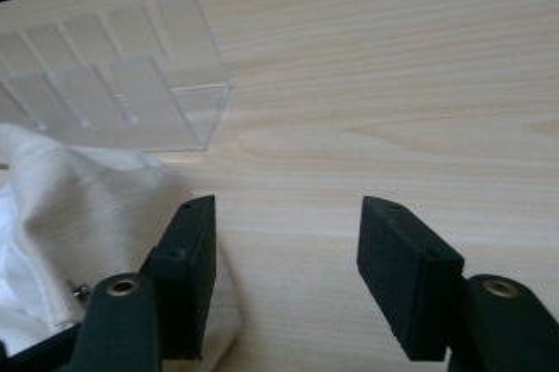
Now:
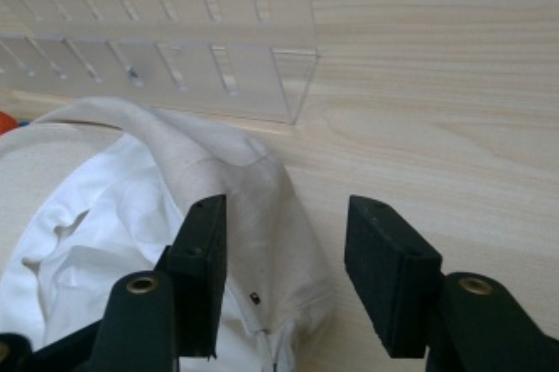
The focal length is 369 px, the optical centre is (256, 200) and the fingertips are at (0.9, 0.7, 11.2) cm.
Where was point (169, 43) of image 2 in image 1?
[55, 71]
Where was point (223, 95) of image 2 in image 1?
[126, 125]
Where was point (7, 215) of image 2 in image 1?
out of view
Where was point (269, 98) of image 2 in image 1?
[169, 121]
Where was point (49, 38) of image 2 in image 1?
out of view
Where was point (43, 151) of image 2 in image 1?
out of view
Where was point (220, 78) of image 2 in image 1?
[113, 100]
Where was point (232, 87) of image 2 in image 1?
[128, 110]
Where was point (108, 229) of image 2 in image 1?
out of view
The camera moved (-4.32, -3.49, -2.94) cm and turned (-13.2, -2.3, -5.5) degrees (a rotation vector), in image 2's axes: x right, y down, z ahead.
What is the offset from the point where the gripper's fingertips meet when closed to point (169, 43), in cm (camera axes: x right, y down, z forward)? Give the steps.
Same point in image 1: (55, 71)
Lens distortion: small
With the camera's turn undone = (55, 71) rotated by (13.2, 2.3, 5.5) degrees = (69, -52)
Shift in x = 69 - 169 = -100 px
Pixels from centre = 69 - 256 = -187 px
Depth = (focal length * move right - pixels from centre * move ahead) / shift = (369 * (-4.32) - (-187) * (-2.94)) / (-100) = (-1594.08 - 549.78) / (-100) = -2143.86 / (-100) = 21.4 cm
Right of the camera = (x - centre x) * depth / focal length = (169 - 256) * 21.4 / 369 = -5.0 cm
Down from the camera = (y - centre y) * depth / focal length = (43 - 200) * 21.4 / 369 = -9.1 cm
From the fingertips = (right, down, depth) - fingertips = (-5.0, -9.1, 21.4) - (0.9, 0.7, 11.2) = (-5.9, -9.8, 10.2) cm
Between the fingers? no
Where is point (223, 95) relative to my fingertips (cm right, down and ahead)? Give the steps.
Same point in image 1: (126, 125)
Lens distortion: small
With the camera's turn undone = (126, 125) rotated by (13.2, 2.3, 5.5) degrees = (145, 19)
Shift in x = 145 - 223 = -78 px
Pixels from centre = 145 - 256 = -111 px
Depth = (focal length * move right - pixels from centre * move ahead) / shift = (369 * (-4.32) - (-111) * (-2.94)) / (-78) = (-1594.08 - 326.34) / (-78) = -1920.42 / (-78) = 24.6 cm
Right of the camera = (x - centre x) * depth / focal length = (223 - 256) * 24.6 / 369 = -2.2 cm
Down from the camera = (y - centre y) * depth / focal length = (95 - 200) * 24.6 / 369 = -7.0 cm
From the fingertips = (right, down, depth) - fingertips = (-2.2, -7.0, 24.6) - (0.9, 0.7, 11.2) = (-3.1, -7.7, 13.4) cm
Between the fingers? no
